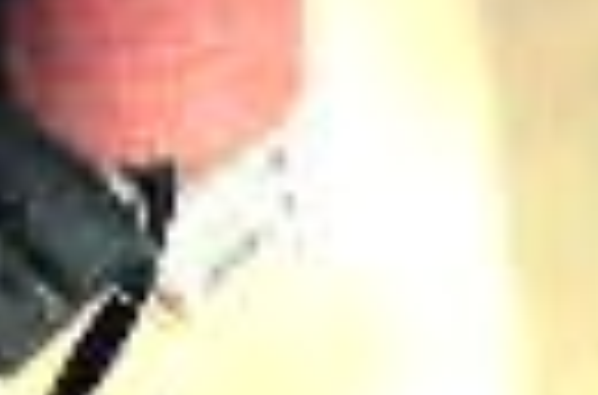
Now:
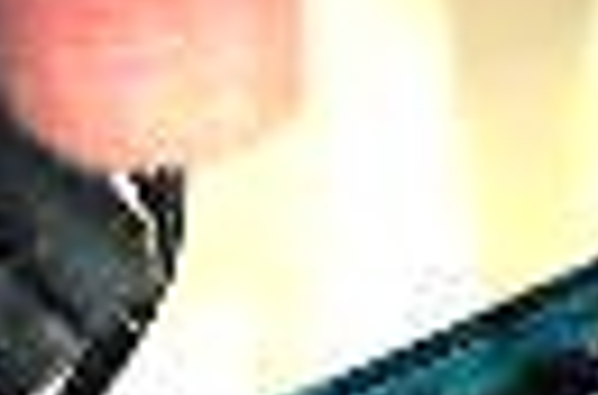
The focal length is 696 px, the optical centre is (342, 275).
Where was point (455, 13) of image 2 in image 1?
[510, 173]
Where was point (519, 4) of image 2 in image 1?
[578, 157]
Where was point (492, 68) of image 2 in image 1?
[549, 229]
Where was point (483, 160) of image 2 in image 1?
[537, 327]
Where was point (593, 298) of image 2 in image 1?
out of view
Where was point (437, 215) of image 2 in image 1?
[487, 389]
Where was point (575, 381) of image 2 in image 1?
out of view
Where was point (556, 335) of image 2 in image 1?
out of view
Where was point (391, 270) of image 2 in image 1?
out of view
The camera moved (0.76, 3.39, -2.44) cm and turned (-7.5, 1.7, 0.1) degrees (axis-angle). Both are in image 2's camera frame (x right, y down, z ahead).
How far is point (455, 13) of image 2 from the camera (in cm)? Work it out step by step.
Same point in image 1: (510, 173)
Lens distortion: too large to triangulate
Depth ≈ 25.1 cm
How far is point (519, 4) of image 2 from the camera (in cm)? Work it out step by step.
Same point in image 1: (578, 157)
Lens distortion: too large to triangulate
Depth ≈ 26.3 cm
